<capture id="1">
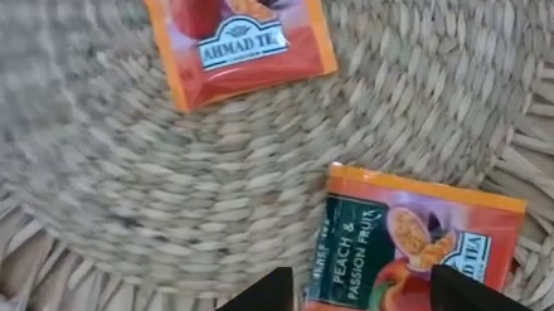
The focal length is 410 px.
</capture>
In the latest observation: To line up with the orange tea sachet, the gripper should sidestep right.
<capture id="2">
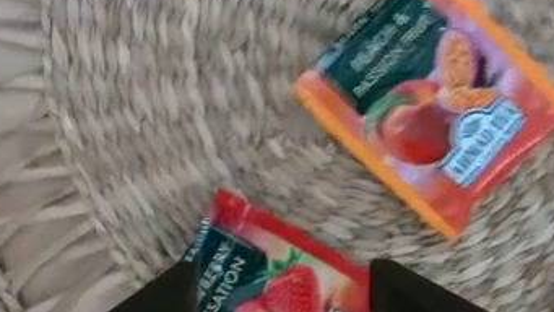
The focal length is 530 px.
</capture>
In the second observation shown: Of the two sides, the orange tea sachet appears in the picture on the right.
